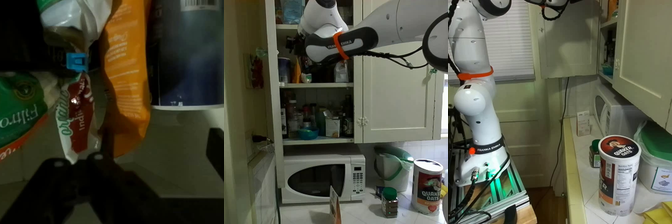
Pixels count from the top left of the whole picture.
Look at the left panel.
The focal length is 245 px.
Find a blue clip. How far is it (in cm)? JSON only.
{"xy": [76, 62], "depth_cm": 19.7}
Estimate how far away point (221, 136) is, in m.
0.150
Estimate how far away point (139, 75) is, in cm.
20.8
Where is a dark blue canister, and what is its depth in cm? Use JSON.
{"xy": [189, 60], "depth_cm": 23.7}
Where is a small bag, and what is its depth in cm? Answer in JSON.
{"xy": [81, 118], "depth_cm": 23.8}
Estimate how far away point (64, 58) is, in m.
0.228
